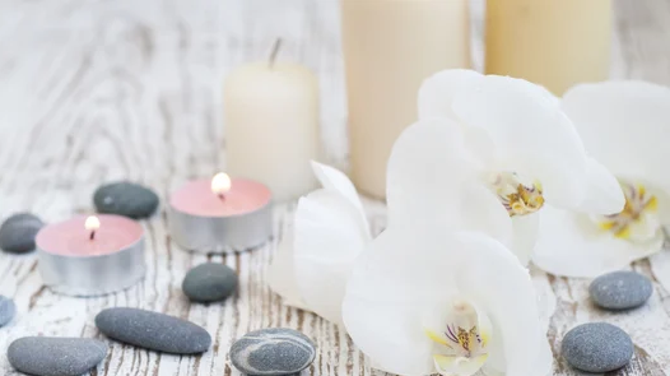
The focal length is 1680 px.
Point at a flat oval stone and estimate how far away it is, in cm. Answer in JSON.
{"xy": [153, 330], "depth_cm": 58.6}
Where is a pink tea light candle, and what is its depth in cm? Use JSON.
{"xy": [91, 255], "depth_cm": 62.7}
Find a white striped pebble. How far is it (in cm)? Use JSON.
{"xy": [271, 352], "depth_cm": 56.3}
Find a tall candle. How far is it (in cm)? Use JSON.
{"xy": [273, 126], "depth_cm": 70.3}
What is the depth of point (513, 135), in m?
0.587
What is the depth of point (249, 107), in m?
0.701
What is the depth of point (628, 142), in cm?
63.7
